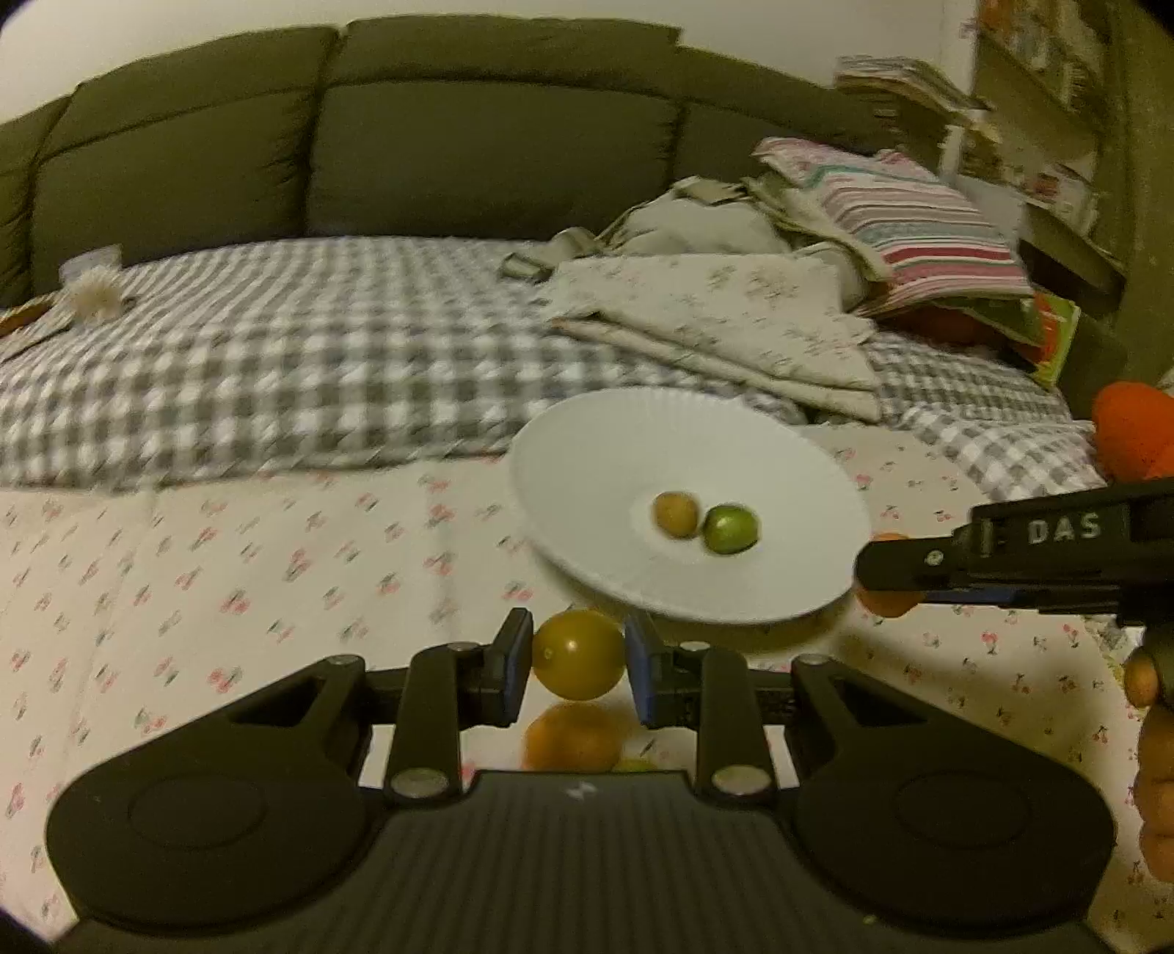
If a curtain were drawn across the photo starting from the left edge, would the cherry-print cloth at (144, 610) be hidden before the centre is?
Yes.
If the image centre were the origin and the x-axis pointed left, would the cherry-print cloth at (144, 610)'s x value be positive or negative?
Positive.
